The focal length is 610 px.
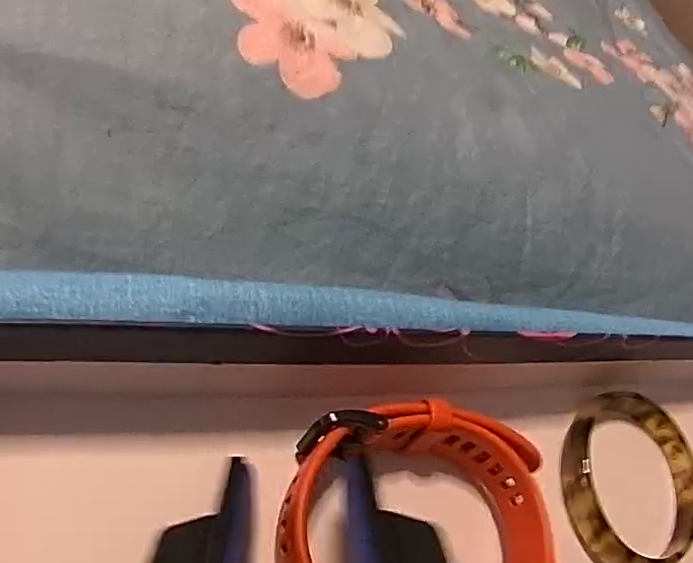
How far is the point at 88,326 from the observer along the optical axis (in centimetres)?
11.1

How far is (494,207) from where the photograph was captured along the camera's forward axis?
0.35 m

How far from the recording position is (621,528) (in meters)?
0.16

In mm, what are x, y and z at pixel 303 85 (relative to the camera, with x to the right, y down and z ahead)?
(-22, -105, 313)

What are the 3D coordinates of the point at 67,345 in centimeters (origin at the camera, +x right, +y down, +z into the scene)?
(-5.6, 1.2, 11.2)

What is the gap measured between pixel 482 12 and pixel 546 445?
52.0 cm

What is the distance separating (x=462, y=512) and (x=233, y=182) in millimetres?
193

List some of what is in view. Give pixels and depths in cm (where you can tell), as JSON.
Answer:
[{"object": "tortoiseshell bangle", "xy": [578, 503]}, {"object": "orange watch", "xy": [519, 503], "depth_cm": 14.3}]

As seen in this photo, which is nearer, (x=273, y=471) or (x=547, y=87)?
(x=273, y=471)

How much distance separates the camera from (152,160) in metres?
0.27

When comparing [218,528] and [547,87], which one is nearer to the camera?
[218,528]

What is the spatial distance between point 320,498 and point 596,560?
85 mm

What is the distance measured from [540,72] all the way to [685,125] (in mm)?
259

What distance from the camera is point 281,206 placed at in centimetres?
29.3

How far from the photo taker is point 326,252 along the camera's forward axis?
30.2 cm

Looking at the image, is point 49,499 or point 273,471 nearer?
point 49,499

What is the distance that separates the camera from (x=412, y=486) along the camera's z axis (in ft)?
0.47

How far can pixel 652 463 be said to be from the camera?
0.18m
